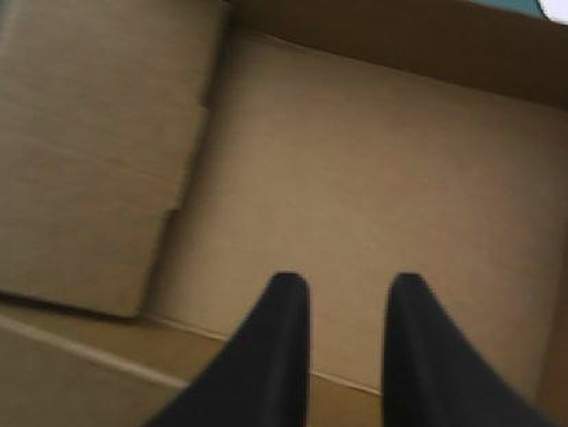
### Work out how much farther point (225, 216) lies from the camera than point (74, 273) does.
approximately 6.3 centimeters

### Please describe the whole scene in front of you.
I'm looking down into an open brown cardboard box, with a flap on the left and nothing visible on its floor. My two dark gripper fingers reach in from the bottom of the view. Beyond the box there is a bit of teal surface, and part of something white shows in the top right corner.

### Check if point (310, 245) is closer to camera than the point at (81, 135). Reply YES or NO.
NO

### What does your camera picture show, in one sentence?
It shows a view down into an open cardboard box, with my two black gripper fingers in the foreground.

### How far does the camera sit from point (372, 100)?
approximately 39.3 centimeters

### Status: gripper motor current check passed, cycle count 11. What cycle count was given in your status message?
11

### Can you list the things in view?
Cardboard box, black gripper fingers, teal surface, white object at the edge

